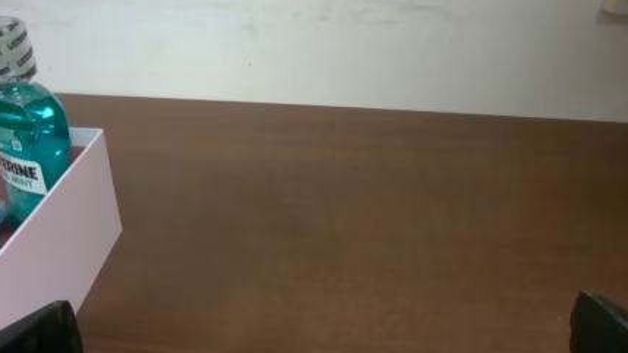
Operator: how far away is the spot at pixel (494,141) from the camera in this shot
In millimetres, please. Digits only.
Robot: 557
Operator: How far away does the spot at pixel (366,117) sit from the point where this was shot? In millimetres, please. Digits only.
Robot: 596
Operator: Along the camera's optical axis, how much farther is the spot at pixel (179,110) than the spot at pixel (521,204)? In millimetres, please. Digits only.
Robot: 138
